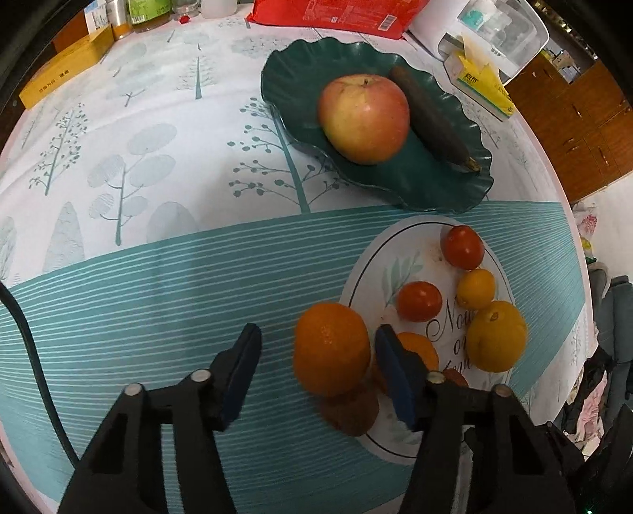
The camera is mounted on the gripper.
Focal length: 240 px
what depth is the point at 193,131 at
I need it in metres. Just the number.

0.148

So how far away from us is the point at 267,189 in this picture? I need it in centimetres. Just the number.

15.1

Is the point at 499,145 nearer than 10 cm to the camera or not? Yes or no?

No.

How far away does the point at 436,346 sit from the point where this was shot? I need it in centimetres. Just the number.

15.5

